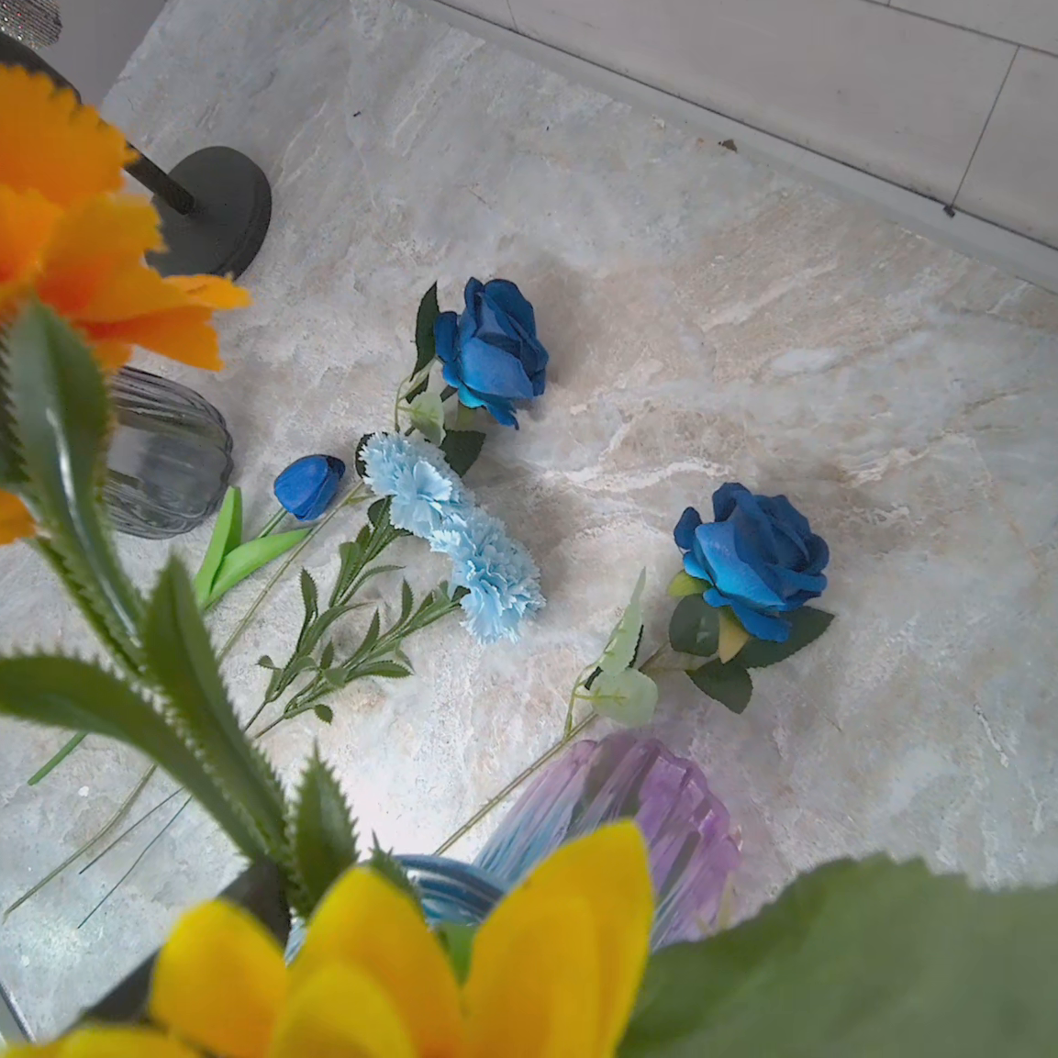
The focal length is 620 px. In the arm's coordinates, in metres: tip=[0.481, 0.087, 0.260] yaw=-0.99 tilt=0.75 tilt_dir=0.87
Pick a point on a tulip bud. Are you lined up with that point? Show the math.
Tulip bud: at (309, 486)
Going straight down, the gripper lands at: (583, 883)
Offset right in the image: about -0.243 m
Offset up in the image: about 0.149 m
Image right, in the arm's axes = (cos(yaw), sin(yaw)) = (cos(-0.99), sin(-0.99)) = (0.549, -0.836)
Image up, in the arm's axes = (-sin(yaw), cos(yaw)) = (0.836, 0.549)
Move = offset right * image right + offset up * image up = -0.243 * (0.549, -0.836) + 0.149 * (0.836, 0.549) = (-0.009, 0.285) m
Target = tip + move = (0.481, 0.087) + (-0.009, 0.285) = (0.472, 0.372) m
Length of the move = sqrt((-0.009)^2 + 0.285^2) = 0.285 m
Lined up (within 0.02 m)? 0.285 >= 0.02, so no
